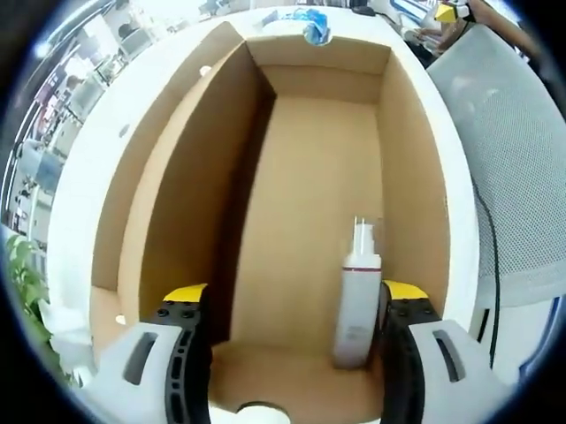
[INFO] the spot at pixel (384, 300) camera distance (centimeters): 9
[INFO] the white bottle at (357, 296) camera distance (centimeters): 12
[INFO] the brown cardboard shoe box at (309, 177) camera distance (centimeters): 17
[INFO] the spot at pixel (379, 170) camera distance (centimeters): 17
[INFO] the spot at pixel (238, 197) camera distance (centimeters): 17
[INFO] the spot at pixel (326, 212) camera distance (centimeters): 16
